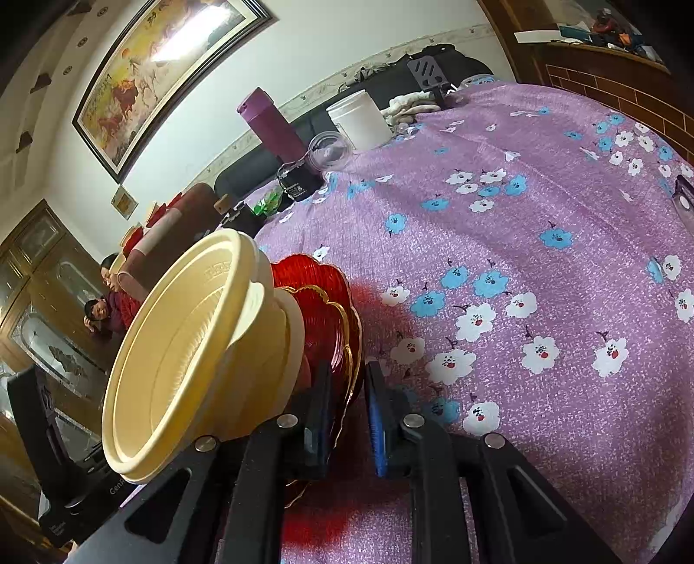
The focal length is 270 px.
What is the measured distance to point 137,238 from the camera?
46.86 inches

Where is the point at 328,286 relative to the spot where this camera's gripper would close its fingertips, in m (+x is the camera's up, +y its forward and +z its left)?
(0.043, 0.015, 0.009)

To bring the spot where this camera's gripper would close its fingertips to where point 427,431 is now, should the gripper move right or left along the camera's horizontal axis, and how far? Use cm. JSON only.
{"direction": "right", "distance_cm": 2.4}

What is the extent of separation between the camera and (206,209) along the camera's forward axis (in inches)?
65.39

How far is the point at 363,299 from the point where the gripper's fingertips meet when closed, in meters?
0.08

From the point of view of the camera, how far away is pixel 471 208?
0.19 meters

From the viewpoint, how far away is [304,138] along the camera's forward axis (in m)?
1.29

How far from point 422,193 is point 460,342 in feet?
0.57

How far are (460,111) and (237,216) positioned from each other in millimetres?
437

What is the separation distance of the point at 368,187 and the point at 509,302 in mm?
209

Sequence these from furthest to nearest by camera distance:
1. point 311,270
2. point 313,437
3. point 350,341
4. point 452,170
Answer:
1. point 452,170
2. point 311,270
3. point 350,341
4. point 313,437

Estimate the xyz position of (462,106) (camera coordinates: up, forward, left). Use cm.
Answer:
(36.6, 36.7, -22.7)

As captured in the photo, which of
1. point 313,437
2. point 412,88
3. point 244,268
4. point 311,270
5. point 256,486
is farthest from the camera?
point 412,88

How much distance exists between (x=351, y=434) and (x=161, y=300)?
16.7 centimetres

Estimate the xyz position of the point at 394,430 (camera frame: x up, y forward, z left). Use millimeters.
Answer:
(-40, 74, -16)

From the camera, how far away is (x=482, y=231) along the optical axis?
0.17 meters

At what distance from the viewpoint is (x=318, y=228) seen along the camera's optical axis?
315 millimetres

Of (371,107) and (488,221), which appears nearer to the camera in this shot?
(488,221)

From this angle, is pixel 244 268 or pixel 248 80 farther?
pixel 248 80

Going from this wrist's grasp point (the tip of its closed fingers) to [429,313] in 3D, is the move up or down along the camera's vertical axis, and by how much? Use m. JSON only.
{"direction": "up", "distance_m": 0.028}

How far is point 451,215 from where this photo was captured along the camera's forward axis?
0.664ft

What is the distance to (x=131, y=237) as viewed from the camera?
1.16m

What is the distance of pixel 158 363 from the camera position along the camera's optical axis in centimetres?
16.5

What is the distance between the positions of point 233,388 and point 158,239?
162.4 cm

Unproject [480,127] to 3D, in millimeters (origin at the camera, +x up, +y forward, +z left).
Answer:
(241, 279, -194)

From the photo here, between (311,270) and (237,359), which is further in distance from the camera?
(311,270)

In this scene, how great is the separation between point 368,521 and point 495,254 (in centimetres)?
17.1
